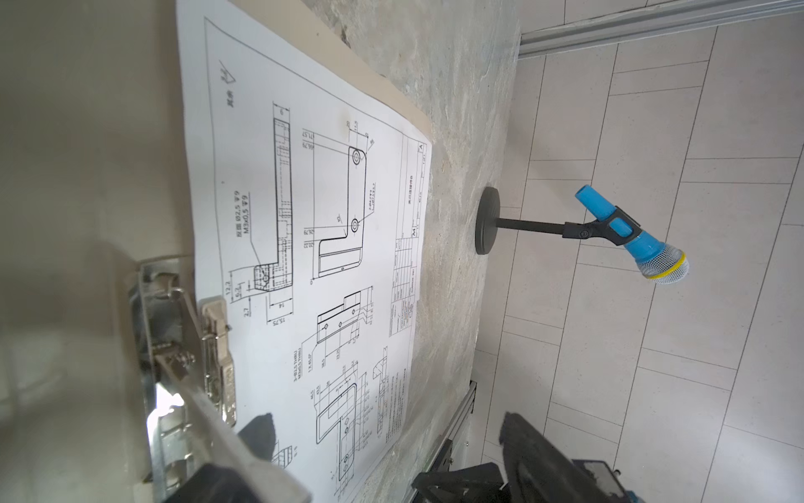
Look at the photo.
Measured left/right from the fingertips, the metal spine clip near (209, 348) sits 0.072 meters left.
